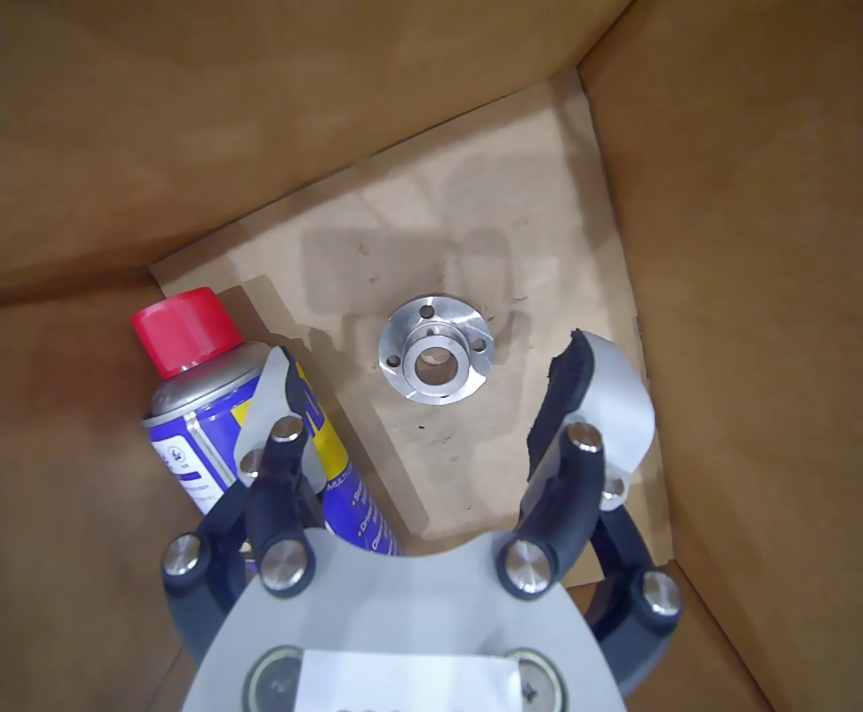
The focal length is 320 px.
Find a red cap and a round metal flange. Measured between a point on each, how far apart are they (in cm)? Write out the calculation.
Red cap: pixel (184, 330), depth ≈ 11.9 cm
Round metal flange: pixel (435, 349), depth ≈ 15.9 cm
Gap in the image plane ≈ 9.5 cm
Depth gap = 15.9 - 11.9 = 4.0 cm
Total distance = sqrt(gap in the image plane^2 + depth gap^2) = sqrt(9.5^2 + 4.0^2) = 10.3 cm
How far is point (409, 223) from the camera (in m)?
0.14
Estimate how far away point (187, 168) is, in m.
0.08
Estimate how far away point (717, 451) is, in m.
0.12
